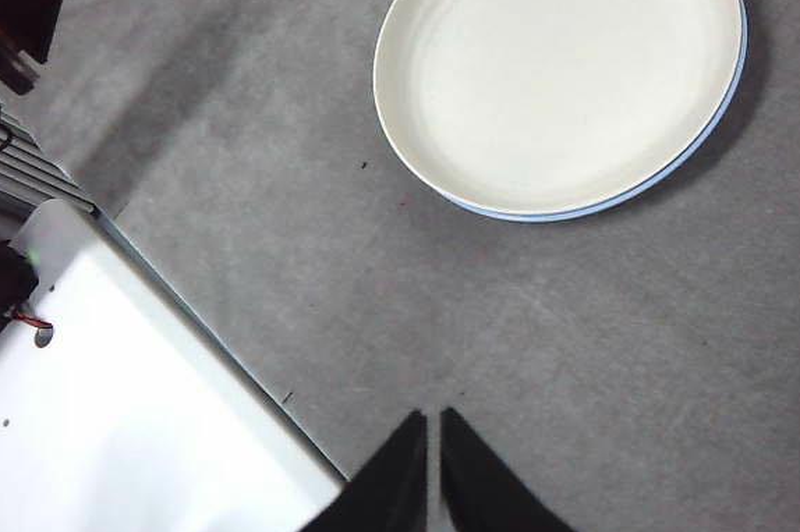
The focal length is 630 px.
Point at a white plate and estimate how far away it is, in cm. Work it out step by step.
Position in the image: (548, 78)
Edge pixels: (374, 84), (736, 84)
Apparent size = 736 - 374 = 362 px
True size ~ 20.8 cm
Depth = focal length * true size / apparent size = 630 * 20.8 / 362 = 36.2 cm
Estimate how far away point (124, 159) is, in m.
0.502
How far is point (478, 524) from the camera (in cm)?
8.0
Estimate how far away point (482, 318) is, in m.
0.356
